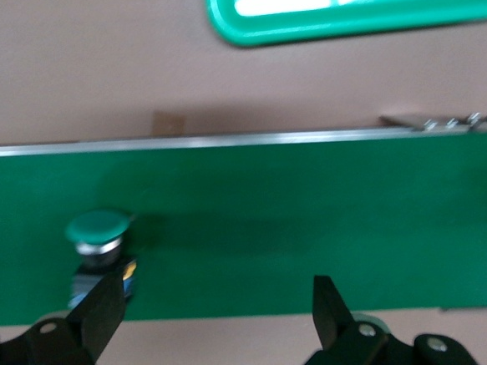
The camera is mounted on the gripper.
Operator: What's the sideways correction so the jaws line up with the green tray at x=260, y=3? A rough figure will do. Spell it out.
Robot: Right by twenty-six millimetres
Operator: Shift needed to aim at the green button, excluding any forward motion? A rough figure will do. Spell it out.
Robot: Left by eighty-nine millimetres; up by nine millimetres
Operator: How far in the gripper's pointing direction does the green button lie beyond the fingertips? A rough figure will do. Spell it out.
Robot: Sixty-six millimetres
